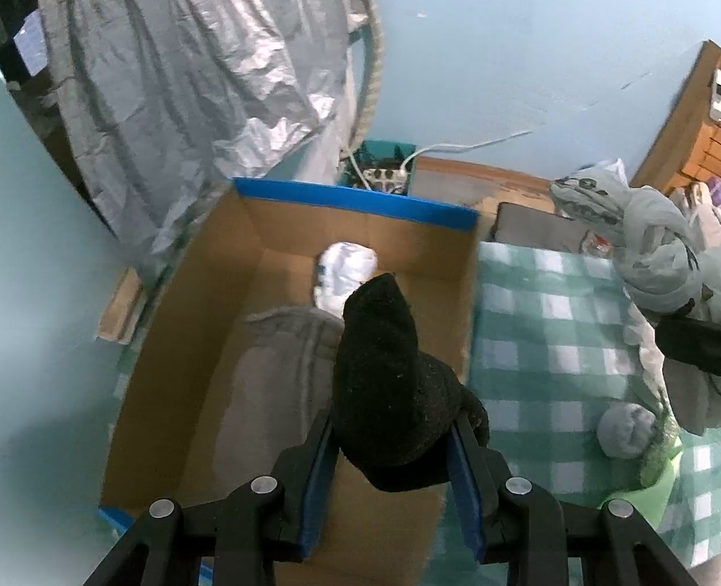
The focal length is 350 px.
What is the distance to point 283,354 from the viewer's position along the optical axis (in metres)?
0.259

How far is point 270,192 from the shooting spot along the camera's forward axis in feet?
0.968

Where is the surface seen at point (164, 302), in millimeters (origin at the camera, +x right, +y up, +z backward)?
(-151, -4, -241)

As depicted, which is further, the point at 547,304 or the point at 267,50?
the point at 267,50

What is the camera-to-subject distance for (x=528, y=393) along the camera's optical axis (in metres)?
0.284

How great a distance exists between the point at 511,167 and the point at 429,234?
1215 mm

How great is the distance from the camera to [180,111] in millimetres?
338

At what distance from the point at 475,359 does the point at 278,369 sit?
0.175 metres

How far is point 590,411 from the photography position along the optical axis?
0.880 feet

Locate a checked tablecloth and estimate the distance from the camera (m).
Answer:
[551,309], 0.323 m

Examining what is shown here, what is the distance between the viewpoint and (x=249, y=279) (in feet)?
1.177

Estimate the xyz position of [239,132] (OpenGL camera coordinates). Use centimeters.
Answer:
(-17.5, 23.1, -44.4)

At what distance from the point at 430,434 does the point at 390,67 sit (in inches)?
48.11

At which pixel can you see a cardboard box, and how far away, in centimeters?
[357,206], 28.2 centimeters

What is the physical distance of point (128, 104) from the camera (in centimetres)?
26.3

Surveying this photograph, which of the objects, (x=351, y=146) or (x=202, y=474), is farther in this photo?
(x=351, y=146)

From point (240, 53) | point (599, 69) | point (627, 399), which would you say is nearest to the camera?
point (627, 399)

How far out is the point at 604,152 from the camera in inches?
41.06

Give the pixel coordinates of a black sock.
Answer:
(391, 378)

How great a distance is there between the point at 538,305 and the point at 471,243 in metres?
0.119
